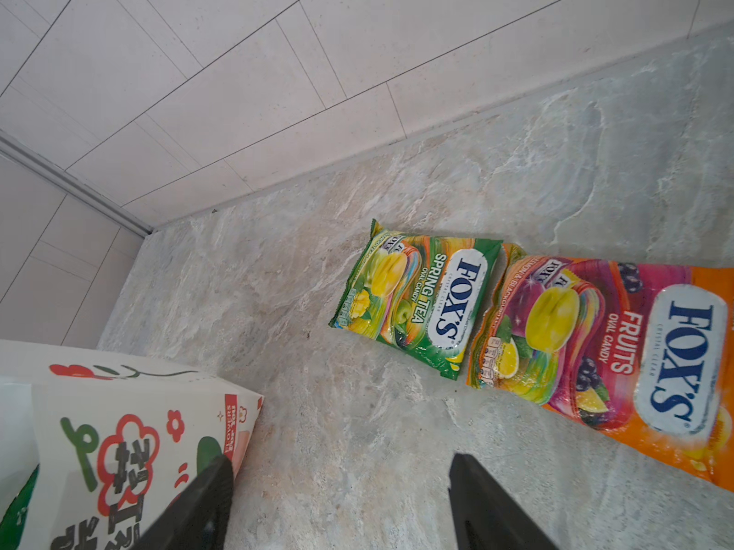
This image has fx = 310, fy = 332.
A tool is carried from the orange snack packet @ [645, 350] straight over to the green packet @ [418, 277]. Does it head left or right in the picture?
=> left
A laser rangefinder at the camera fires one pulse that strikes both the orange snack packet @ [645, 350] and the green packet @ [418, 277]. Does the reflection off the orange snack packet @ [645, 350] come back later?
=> no
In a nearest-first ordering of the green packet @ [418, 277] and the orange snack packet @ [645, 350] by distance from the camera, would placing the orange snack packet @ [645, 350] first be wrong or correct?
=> correct
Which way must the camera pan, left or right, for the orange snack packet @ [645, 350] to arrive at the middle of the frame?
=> right
